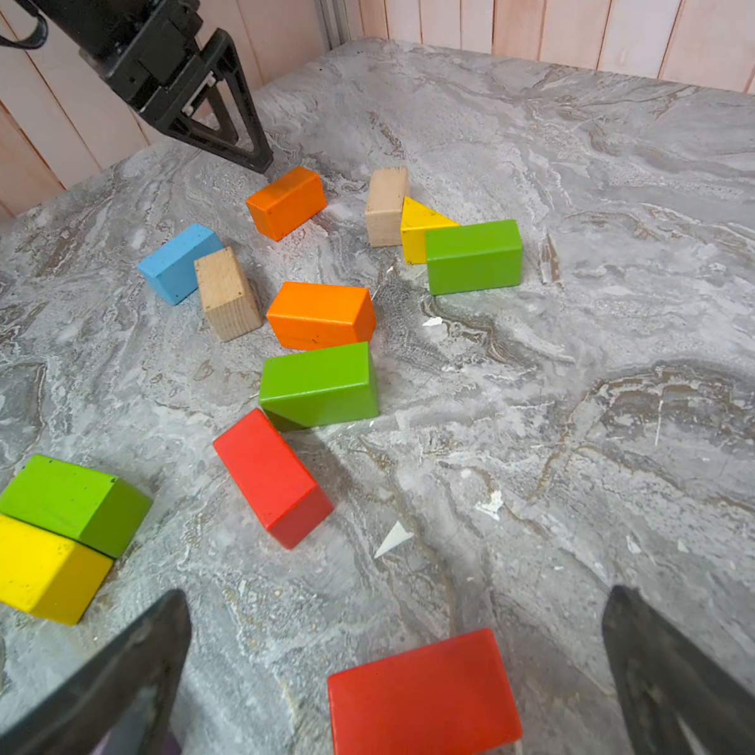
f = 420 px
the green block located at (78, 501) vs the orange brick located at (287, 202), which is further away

My answer is the orange brick.

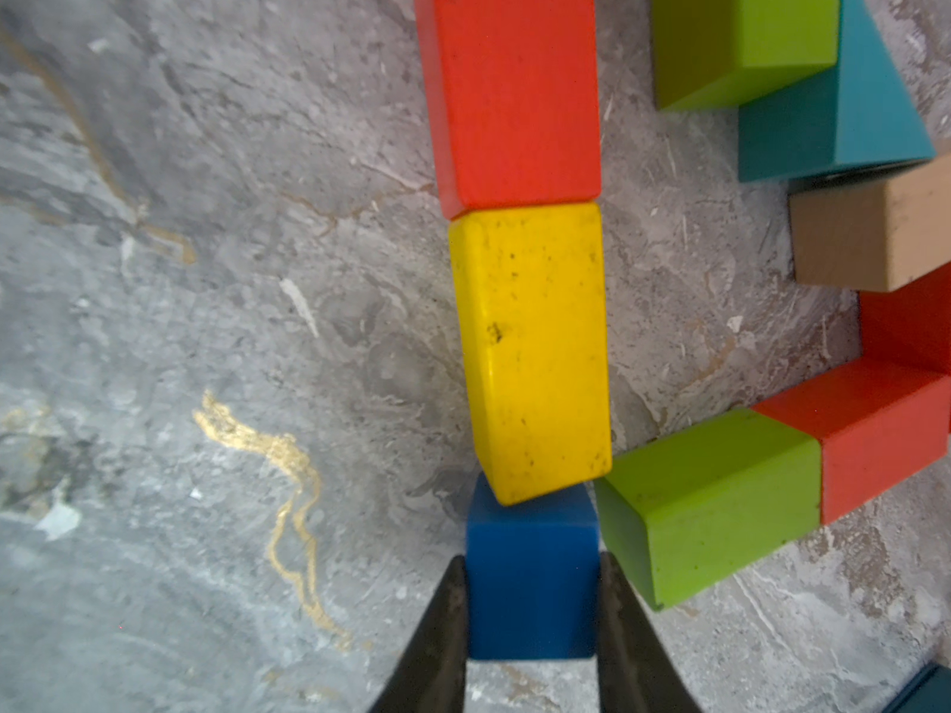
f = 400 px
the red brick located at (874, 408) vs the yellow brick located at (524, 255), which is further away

My answer is the red brick.

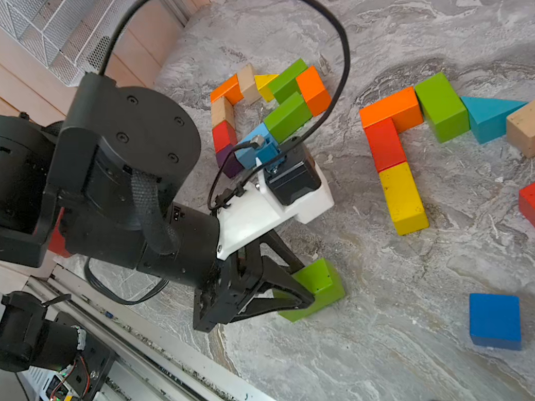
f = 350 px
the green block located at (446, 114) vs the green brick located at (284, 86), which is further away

My answer is the green brick.

